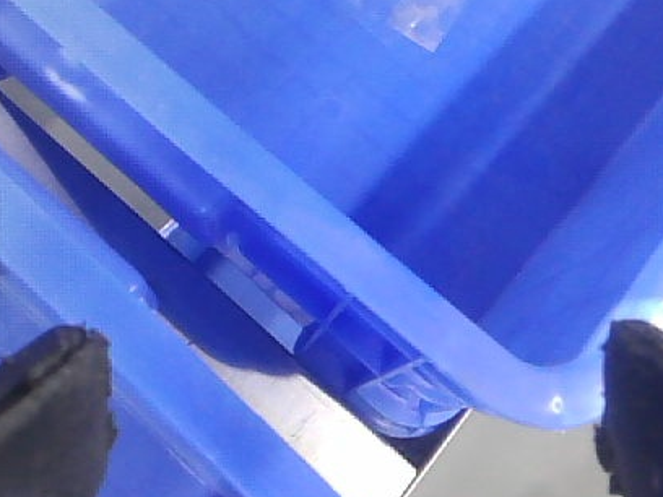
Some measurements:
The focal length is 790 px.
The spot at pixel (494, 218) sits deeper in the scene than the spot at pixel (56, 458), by 292 mm.
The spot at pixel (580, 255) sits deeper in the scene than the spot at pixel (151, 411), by 101 mm.
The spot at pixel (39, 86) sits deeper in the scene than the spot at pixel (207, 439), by 43 mm.
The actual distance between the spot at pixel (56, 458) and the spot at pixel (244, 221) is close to 141 mm.
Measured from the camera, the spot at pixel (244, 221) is 233 mm away.
